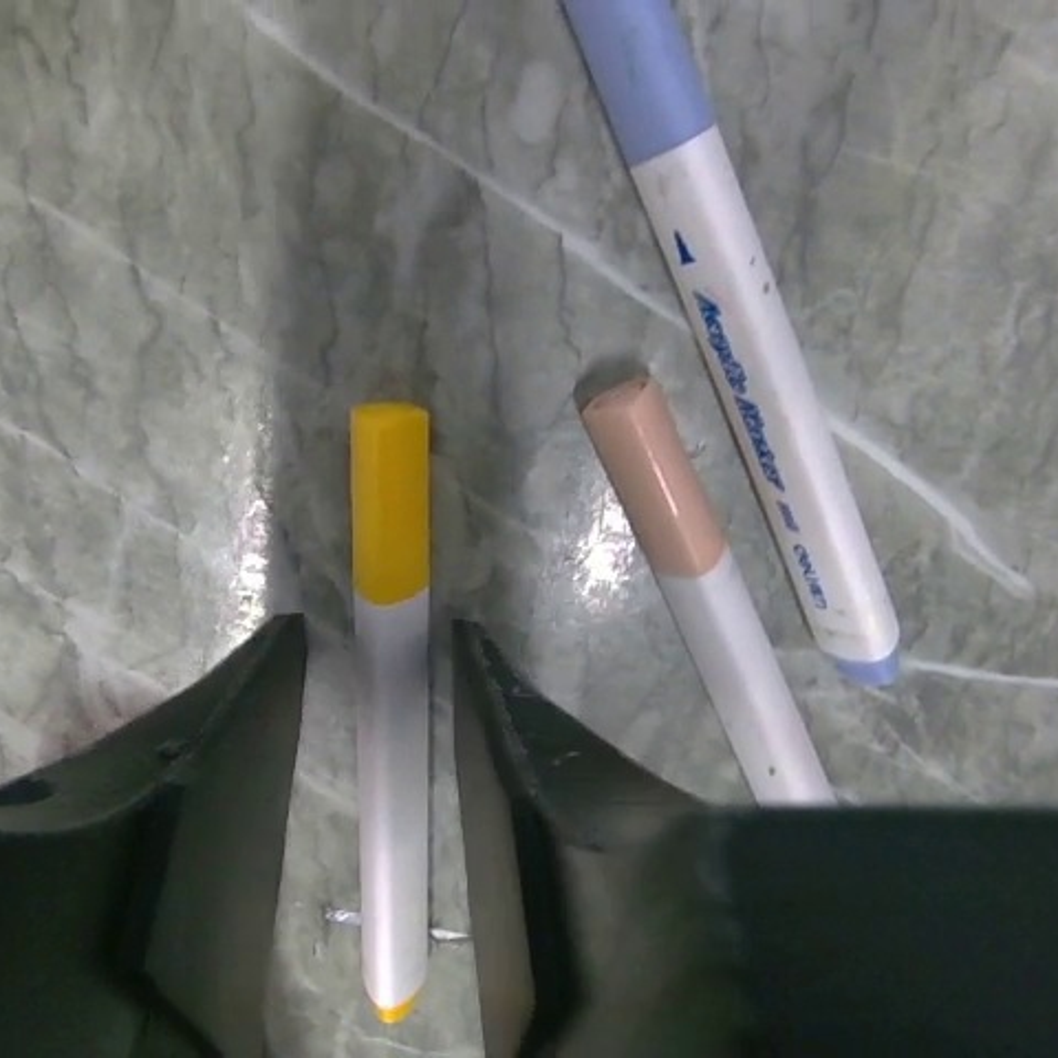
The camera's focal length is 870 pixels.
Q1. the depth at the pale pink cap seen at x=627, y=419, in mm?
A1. 131mm from the camera.

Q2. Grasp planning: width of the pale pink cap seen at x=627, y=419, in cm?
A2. Maybe 1.2cm.

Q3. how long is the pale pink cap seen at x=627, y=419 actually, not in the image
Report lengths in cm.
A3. About 3.3cm, I think.

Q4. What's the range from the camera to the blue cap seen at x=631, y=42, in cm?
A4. It's 11.2cm away.

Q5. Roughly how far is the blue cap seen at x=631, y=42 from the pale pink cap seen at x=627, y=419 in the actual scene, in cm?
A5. I get 5.1cm.

